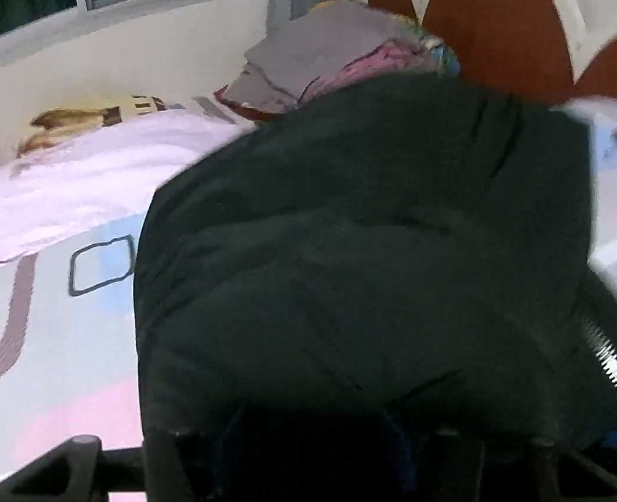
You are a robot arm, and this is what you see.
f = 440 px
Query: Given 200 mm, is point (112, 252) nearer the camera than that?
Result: no
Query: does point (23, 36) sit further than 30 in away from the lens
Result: yes
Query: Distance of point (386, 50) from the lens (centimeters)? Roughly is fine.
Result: 112
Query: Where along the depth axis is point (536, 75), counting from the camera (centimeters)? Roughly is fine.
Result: 100
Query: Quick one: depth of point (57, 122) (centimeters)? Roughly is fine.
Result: 112
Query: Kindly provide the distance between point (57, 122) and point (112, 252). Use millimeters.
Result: 1024
